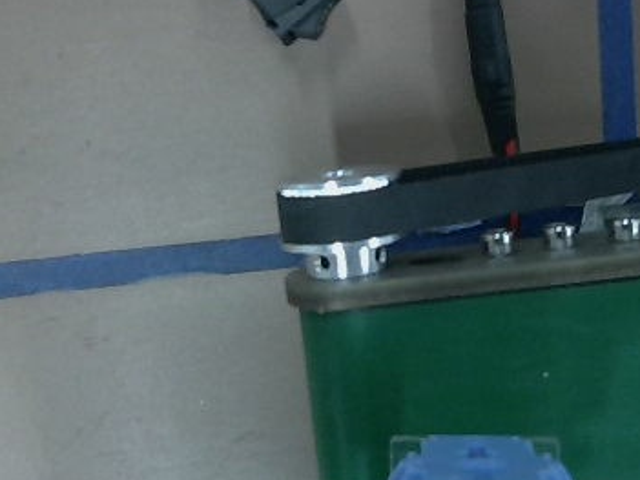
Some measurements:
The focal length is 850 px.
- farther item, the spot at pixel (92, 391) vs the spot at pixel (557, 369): The spot at pixel (92, 391)
